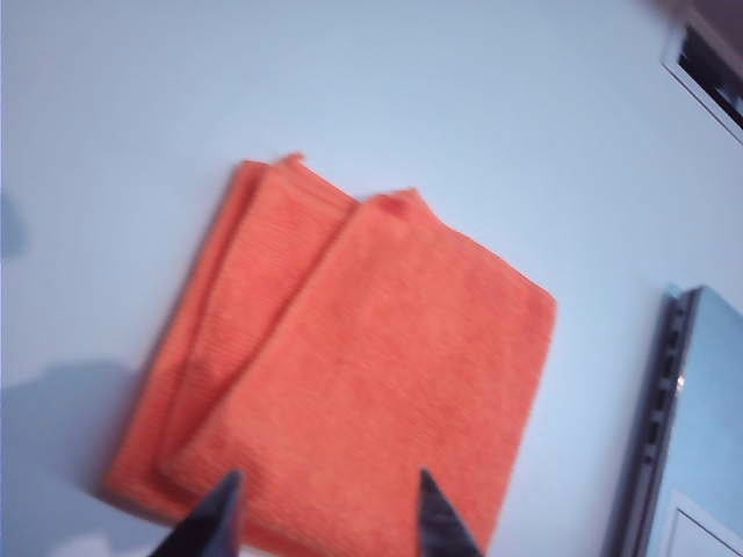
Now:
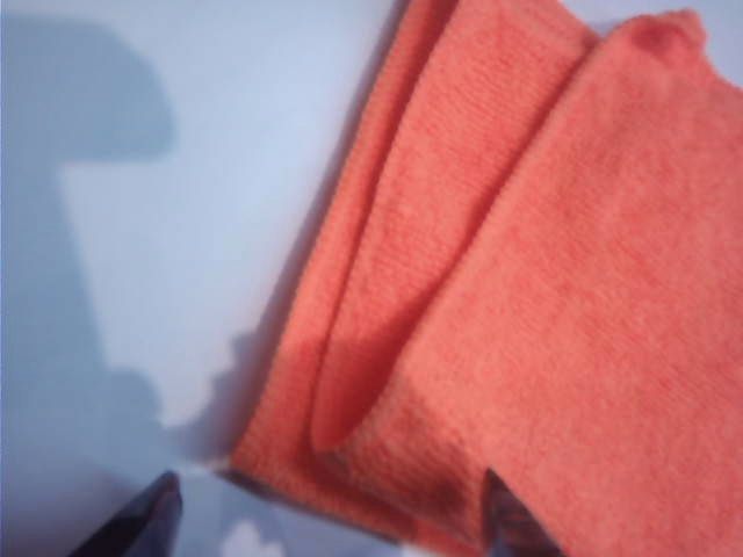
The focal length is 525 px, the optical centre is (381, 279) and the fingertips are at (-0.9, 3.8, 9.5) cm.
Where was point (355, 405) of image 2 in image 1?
[186, 436]
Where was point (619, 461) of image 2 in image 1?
[379, 474]
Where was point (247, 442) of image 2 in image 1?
[116, 468]
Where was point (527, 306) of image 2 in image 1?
[312, 374]
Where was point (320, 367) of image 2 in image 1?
[167, 418]
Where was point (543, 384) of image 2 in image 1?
[323, 423]
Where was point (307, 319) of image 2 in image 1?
[159, 389]
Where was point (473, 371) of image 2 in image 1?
[269, 415]
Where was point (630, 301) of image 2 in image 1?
[384, 368]
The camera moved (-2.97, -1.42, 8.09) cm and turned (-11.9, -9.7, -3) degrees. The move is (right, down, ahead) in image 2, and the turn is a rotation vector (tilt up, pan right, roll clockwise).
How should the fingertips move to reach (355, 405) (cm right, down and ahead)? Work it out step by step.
Same point in image 1: (186, 436)
Lens distortion: small
Without the rotation = (186, 436) rotated by (11.9, 9.7, 3) degrees = (283, 311)
Parallax in y = 311 − 405 = -94 px
Pixels from centre = 311 − 279 = 32 px
Depth = (focal length × move down − pixels from centre × move ahead) ÷ parallax = (525 × (-1.42) − 32 × 8.09) ÷ (-94) = (-745.5 − 258.88) ÷ (-94) = -1004.38 ÷ (-94) = 10.7 cm
Right of the camera = (x − centre x) × depth ÷ focal length = (355 − 381) × 10.7 ÷ 525 = -0.5 cm
Down from the camera = (y − centre y) × depth ÷ focal length = (405 − 279) × 10.7 ÷ 525 = 2.6 cm
Offset = (right, down, depth) − fingertips = (-0.5, 2.6, 10.7) − (-0.9, 3.8, 9.5) = (0.4, -1.2, 1.2) cm
Would the fingertips close on that exact spot? no
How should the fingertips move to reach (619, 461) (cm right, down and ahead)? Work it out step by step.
Same point in image 1: (379, 474)
Lens distortion: small
Without the rotation = (379, 474) rotated by (11.9, 9.7, 3) degrees = (460, 361)
Parallax in x = 460 − 619 = -159 px
Pixels from centre = 460 − 381 = 79 px
Depth = (focal length × move right − pixels from centre × move ahead) ÷ parallax = (525 × (-2.97) − 79 × 8.09) ÷ (-159) = (-1559.25 − 639.11) ÷ (-159) = -2198.36 ÷ (-159) = 13.8 cm
Right of the camera = (x − centre x) × depth ÷ focal length = (619 − 381) × 13.8 ÷ 525 = 6.3 cm
Down from the camera = (y − centre y) × depth ÷ focal length = (461 − 279) × 13.8 ÷ 525 = 4.8 cm
Offset = (right, down, depth) − fingertips = (6.3, 4.8, 13.8) − (-0.9, 3.8, 9.5) = (7.2, 1.0, 4.3) cm
Would the fingertips close on that exact spot? no
